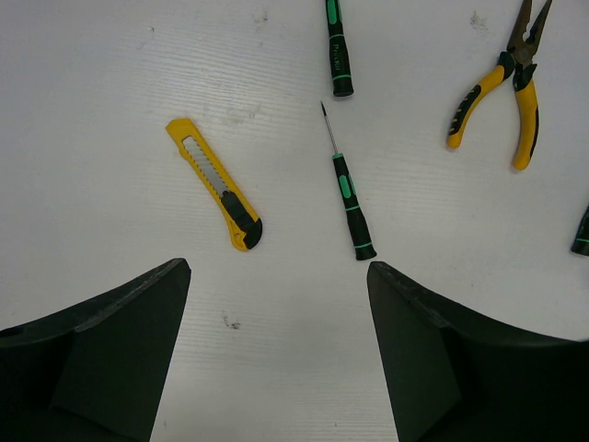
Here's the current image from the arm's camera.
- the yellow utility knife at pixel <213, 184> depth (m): 0.313
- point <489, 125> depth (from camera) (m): 0.334
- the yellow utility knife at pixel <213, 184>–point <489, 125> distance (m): 0.260
